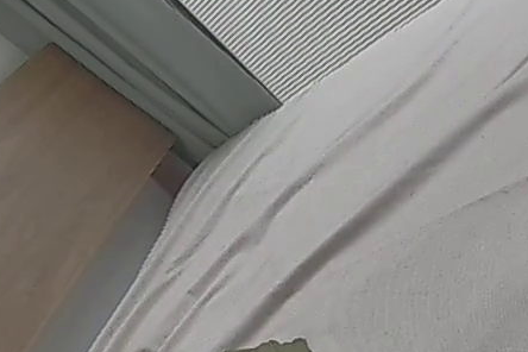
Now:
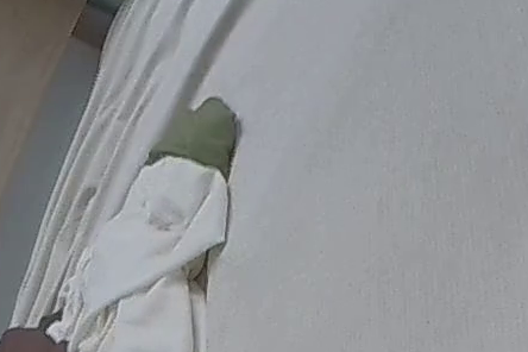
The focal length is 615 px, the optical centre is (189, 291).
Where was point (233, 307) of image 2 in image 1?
out of view
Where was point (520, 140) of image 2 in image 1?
out of view
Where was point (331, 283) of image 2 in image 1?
out of view
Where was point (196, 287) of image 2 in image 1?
out of view
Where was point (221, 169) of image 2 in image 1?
out of view
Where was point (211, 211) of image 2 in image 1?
out of view
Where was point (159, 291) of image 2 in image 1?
out of view
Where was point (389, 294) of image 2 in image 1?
out of view
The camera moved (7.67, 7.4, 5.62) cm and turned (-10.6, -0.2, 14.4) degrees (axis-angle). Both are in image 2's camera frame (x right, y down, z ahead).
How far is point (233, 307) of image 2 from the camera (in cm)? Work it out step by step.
In image 1: out of view, so can't triangulate
Depth ≈ 37.9 cm
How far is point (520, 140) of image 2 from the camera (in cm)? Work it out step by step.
In image 1: out of view, so can't triangulate
Depth ≈ 22.1 cm
